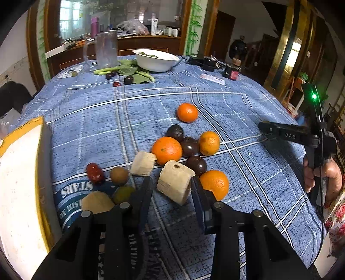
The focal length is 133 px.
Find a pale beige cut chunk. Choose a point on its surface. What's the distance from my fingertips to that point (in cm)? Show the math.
Where the fingertips would meet: pixel (171, 179), depth ≈ 13.1 cm
Pale beige cut chunk: pixel (174, 182), depth ≈ 11.6 cm
Forward = object depth − fingertip depth = 11.6 − 13.1 = -1.5 cm
Right of the fingertips ≈ 0.3 cm
Down from the fingertips ≈ -0.1 cm
Straight-line distance = √(forward² + right² + down²) = √((-1.5)² + 0.3² + (-0.1)²) = 1.5 cm
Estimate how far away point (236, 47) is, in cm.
225.2
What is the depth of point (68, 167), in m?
0.140
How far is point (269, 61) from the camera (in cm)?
202.5
